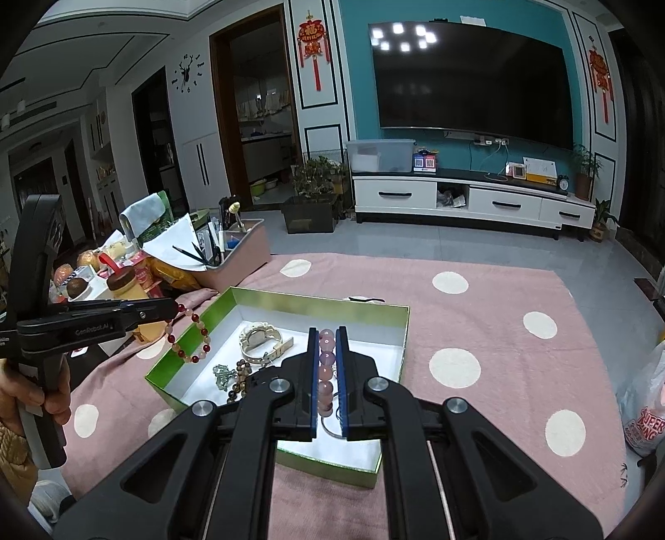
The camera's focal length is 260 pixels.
Comparing the point at <540, 254> with the point at <326, 364>, the nearer to the camera is the point at <326, 364>.
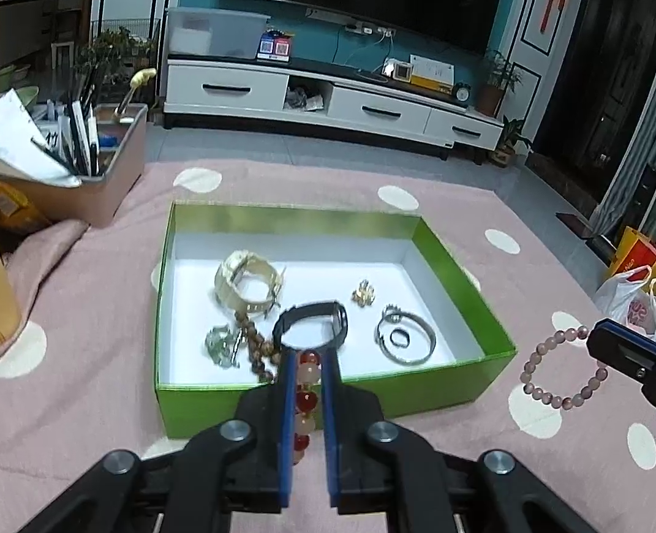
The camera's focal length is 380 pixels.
Comparing the point at <41, 471> with the point at <100, 3>, the nearer to the camera is the point at <41, 471>.
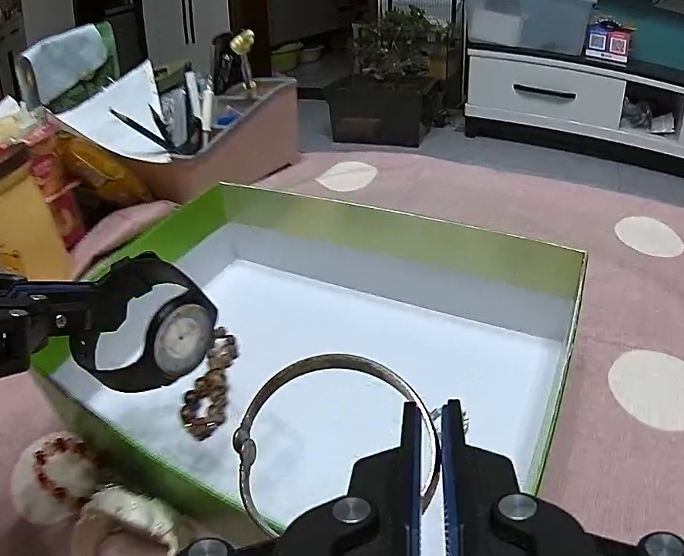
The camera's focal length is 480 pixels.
Comparing the point at <419, 99> with the point at <102, 144>, the nearer to the camera is the point at <102, 144>.
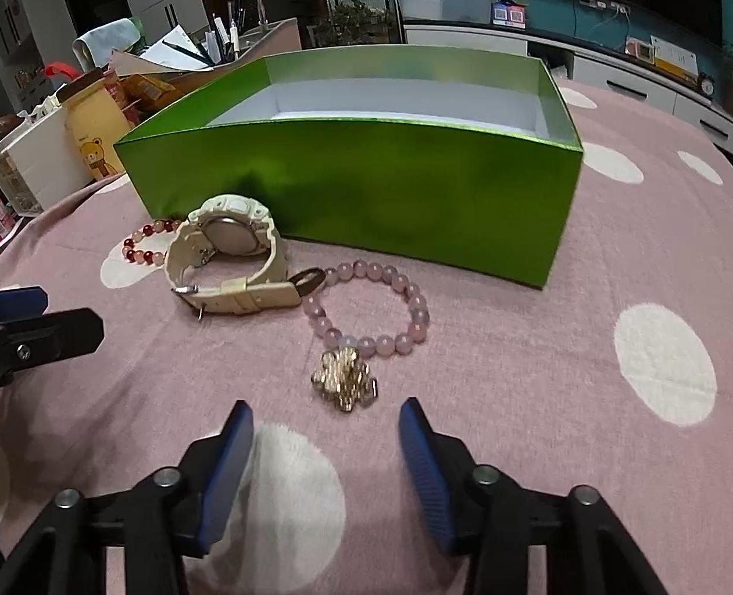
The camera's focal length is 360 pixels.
Comparing the point at <288, 502> with the point at <103, 138>, the nearer to the camera is the point at <288, 502>.
